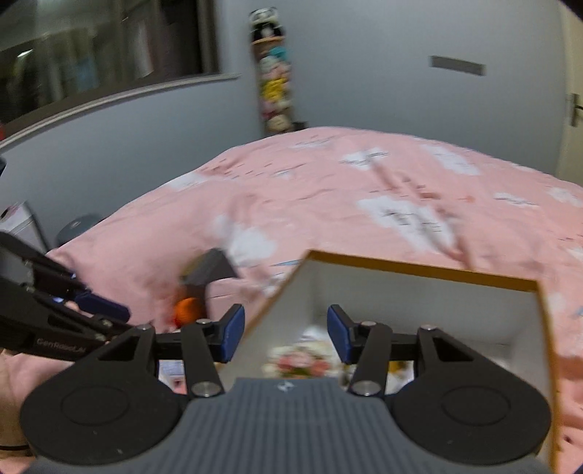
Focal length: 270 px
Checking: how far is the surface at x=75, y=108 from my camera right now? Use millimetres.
roughly 972 mm
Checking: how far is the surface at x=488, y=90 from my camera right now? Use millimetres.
roughly 1313 mm
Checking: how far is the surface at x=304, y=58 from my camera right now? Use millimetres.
roughly 1887 mm
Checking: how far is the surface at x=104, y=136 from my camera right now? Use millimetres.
roughly 1177 mm
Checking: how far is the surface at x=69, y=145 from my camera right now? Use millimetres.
roughly 1017 mm
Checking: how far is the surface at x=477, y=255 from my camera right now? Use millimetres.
roughly 387 mm
